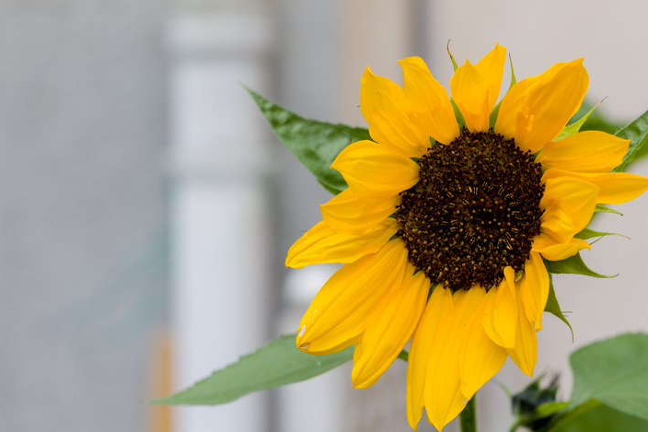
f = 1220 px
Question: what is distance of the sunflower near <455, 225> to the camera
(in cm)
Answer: 43 centimetres

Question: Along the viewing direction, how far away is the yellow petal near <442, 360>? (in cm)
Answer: 40 centimetres

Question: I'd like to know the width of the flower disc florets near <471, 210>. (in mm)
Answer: 54 millimetres

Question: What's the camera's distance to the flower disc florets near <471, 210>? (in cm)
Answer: 42 centimetres

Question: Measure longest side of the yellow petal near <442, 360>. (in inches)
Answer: 2 inches

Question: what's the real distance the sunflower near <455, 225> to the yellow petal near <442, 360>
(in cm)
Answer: 5 centimetres

